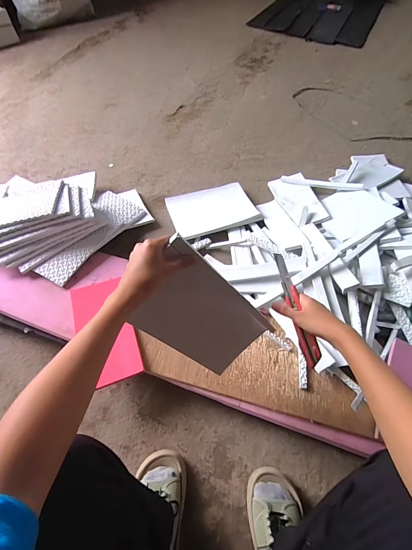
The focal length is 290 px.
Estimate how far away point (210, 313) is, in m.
0.480
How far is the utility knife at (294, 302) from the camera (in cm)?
49.3
